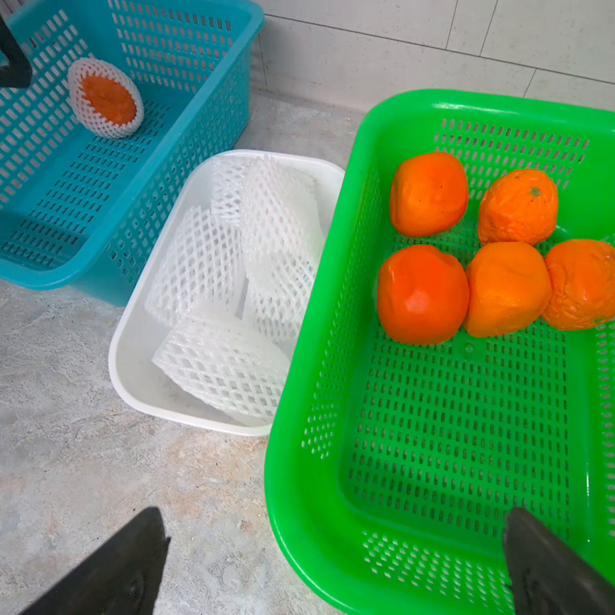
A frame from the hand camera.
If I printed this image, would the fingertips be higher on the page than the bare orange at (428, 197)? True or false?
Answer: false
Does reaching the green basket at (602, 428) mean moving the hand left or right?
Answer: right
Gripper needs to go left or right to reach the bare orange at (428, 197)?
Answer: right
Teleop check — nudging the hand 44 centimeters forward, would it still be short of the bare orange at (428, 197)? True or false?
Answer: false
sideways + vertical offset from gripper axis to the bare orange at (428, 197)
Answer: right: 9 centimeters, up: 5 centimeters
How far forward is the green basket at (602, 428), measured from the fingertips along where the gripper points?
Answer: 15 centimeters
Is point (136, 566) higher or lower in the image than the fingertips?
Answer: lower
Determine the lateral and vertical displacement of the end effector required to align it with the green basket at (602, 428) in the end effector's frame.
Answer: right: 22 centimeters, down: 10 centimeters
